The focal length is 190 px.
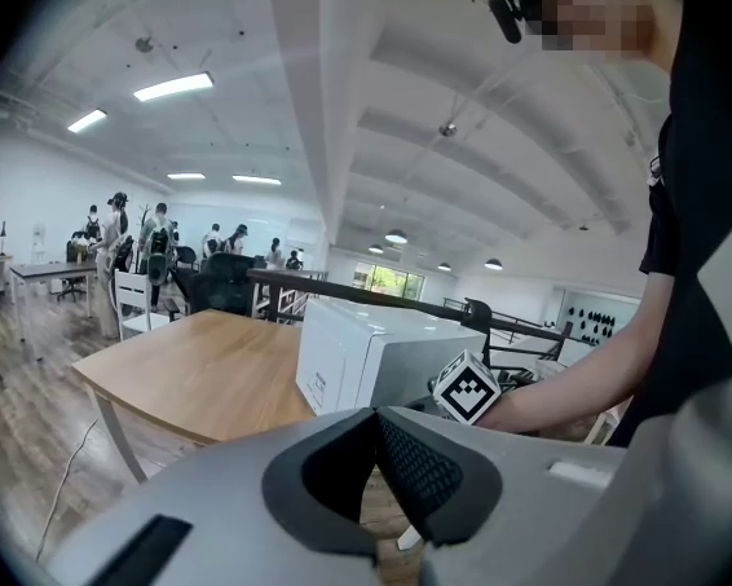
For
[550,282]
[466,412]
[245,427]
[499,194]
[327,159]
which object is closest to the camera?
[466,412]

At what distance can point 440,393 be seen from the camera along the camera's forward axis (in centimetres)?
22.9

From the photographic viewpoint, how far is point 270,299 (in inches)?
44.12

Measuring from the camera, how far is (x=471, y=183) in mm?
3363

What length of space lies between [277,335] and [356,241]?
5245 millimetres

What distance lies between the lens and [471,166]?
9.596 ft

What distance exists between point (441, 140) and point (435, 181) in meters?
1.12

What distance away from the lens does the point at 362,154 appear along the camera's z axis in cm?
336.0

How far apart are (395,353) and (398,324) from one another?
0.438 ft

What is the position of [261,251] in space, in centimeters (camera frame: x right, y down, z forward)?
(-273.6, -111.3, 484.1)

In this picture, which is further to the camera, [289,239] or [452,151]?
[289,239]

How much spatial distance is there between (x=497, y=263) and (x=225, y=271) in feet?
19.14

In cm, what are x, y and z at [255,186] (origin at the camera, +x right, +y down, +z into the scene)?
(-288.4, -279.3, 448.6)

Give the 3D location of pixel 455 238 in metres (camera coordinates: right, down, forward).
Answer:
(2.657, -1.656, 5.437)

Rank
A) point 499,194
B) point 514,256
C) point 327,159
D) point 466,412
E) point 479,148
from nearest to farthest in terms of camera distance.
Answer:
point 466,412, point 327,159, point 479,148, point 499,194, point 514,256

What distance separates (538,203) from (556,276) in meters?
2.00

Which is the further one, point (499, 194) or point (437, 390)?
point (499, 194)

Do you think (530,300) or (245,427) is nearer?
(245,427)

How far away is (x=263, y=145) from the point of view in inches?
129.65

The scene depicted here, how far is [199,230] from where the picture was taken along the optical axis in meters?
4.09

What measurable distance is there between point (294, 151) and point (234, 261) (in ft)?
12.23

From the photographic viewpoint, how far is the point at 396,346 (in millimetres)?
278

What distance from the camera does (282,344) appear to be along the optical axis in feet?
2.59
